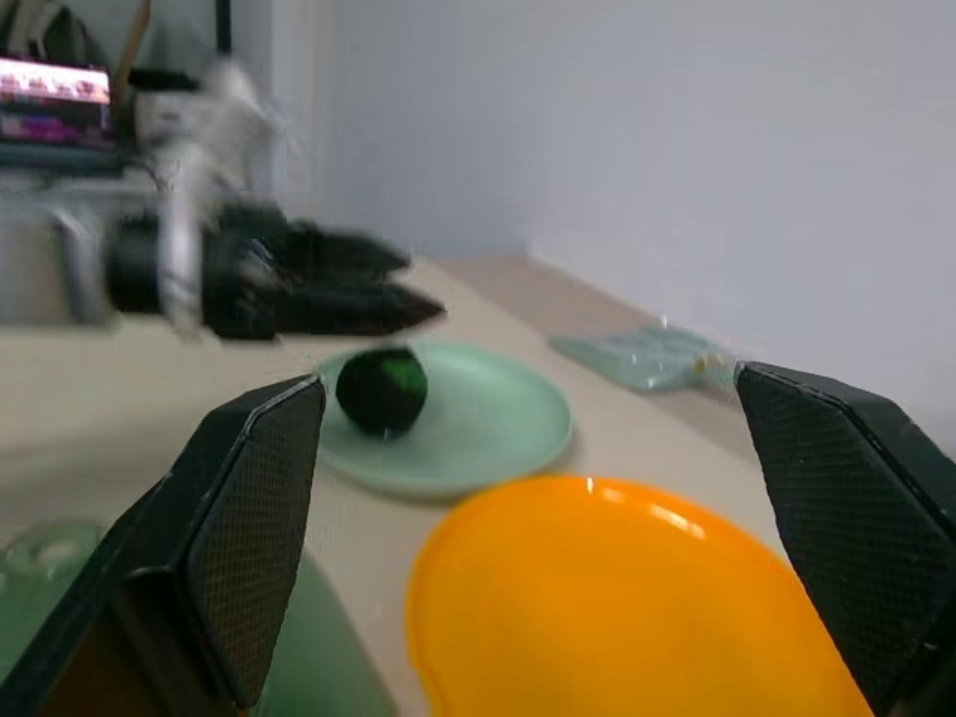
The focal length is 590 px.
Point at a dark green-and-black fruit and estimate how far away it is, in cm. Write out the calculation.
Position in the image: (384, 389)
Edges: (364, 351), (404, 433)
Size in the image = √((404 - 364)² + (433 - 351)²) = 91 px
Real size ≈ 6.2 cm
Distance = focal length × real size / size in the image = 590 × 6.2 / 91 = 40.2 cm
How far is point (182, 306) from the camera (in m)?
0.257
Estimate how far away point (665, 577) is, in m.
0.303
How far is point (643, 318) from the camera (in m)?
0.696
